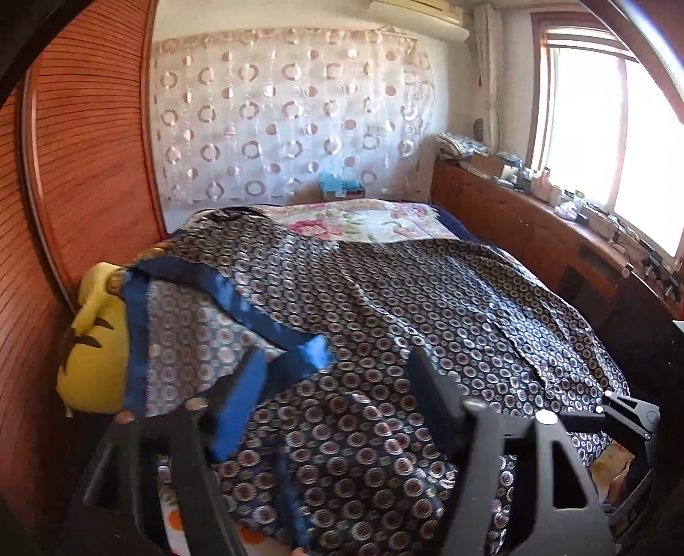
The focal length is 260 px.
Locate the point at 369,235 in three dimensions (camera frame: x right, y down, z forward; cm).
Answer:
(15.3, -23.1, 116.9)

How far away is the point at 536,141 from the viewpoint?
1.356 metres

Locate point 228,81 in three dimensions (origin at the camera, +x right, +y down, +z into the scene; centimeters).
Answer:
(-77.9, -150.4, 139.4)

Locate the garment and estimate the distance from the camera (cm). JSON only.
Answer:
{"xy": [428, 308], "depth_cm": 36.7}

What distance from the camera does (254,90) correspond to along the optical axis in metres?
1.490

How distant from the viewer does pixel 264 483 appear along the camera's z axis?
0.556 ft

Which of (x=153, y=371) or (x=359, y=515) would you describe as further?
(x=153, y=371)

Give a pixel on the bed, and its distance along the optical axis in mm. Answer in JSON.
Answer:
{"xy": [385, 218], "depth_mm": 1344}

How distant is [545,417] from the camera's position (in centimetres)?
5.9

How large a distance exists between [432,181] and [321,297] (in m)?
2.317

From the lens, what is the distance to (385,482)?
170 mm

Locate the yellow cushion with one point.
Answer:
(92, 342)

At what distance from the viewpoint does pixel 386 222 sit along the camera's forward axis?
1312 millimetres

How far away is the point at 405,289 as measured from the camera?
0.400m

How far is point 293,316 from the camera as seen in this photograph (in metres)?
0.330

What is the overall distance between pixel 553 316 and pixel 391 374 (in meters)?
0.335

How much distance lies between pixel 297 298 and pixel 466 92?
2.603m

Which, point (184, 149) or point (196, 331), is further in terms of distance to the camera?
point (184, 149)

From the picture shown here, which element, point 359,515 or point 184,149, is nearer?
point 359,515

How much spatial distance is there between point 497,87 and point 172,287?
2.573 metres
